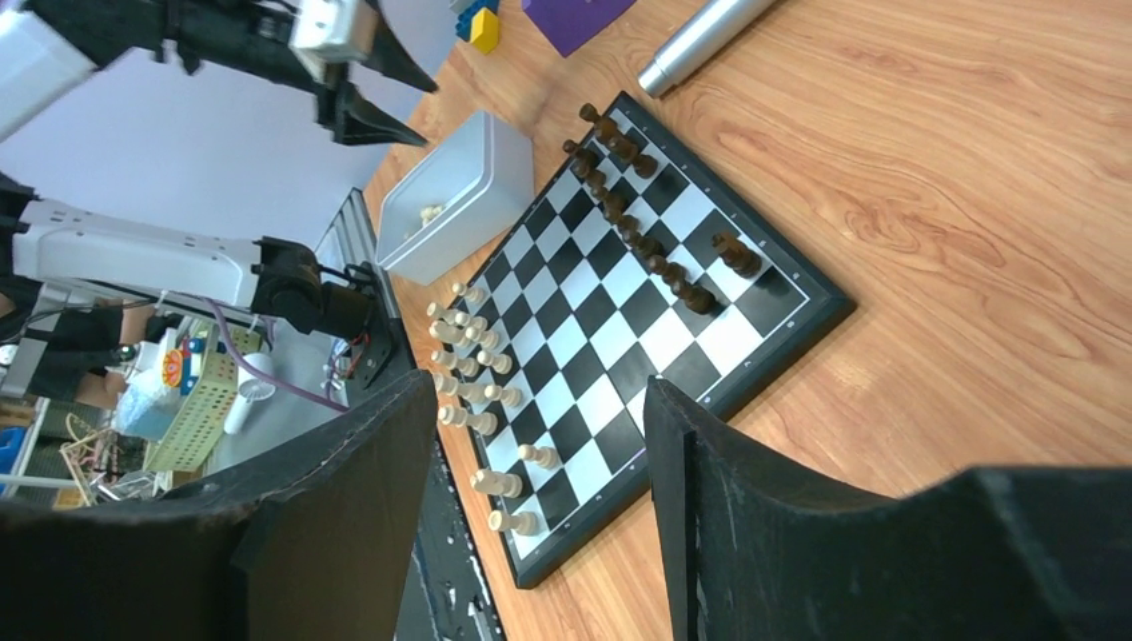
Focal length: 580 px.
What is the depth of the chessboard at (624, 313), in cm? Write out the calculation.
Actual size: about 28.0 cm
Opposite edges: (478, 460), (740, 198)
Apparent size = sqrt((740 - 478)^2 + (460 - 198)^2) = 371 px
Distance from the camera = focal length * actual size / apparent size = 580 * 28.0 / 371 = 43.8 cm
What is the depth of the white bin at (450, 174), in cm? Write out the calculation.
Actual size: about 20.5 cm
Opposite edges: (383, 267), (526, 139)
Apparent size = sqrt((526 - 383)^2 + (267 - 139)^2) = 192 px
Distance from the camera = focal length * actual size / apparent size = 580 * 20.5 / 192 = 61.9 cm
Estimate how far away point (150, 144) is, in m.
0.78
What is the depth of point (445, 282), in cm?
62.4
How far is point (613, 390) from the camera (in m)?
0.39
